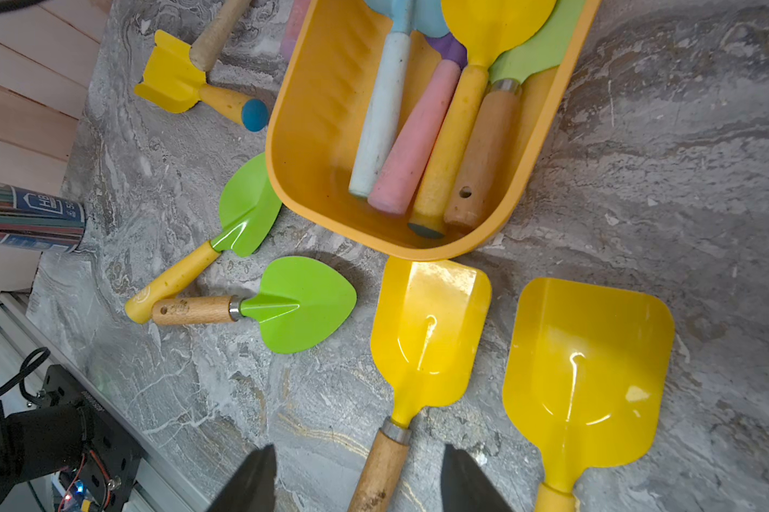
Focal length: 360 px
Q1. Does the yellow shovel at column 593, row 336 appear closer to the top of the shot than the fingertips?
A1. Yes.

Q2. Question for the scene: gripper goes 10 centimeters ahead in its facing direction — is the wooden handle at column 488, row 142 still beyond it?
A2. Yes.

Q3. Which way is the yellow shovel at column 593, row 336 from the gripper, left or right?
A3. Right.

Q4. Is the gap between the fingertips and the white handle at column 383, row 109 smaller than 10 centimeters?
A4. No.

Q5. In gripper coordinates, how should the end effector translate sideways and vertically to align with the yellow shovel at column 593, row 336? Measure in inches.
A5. 4.7 inches right, 1.2 inches down.

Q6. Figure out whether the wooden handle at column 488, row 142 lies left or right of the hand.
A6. Right.

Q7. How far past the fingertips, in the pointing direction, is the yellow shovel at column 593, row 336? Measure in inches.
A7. 3.6 inches.

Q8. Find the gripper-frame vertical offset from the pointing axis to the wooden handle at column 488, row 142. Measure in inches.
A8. 2.0 inches up.

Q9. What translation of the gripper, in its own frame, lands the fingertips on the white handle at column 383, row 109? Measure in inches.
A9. 0.5 inches right, 2.5 inches up, 7.6 inches forward.

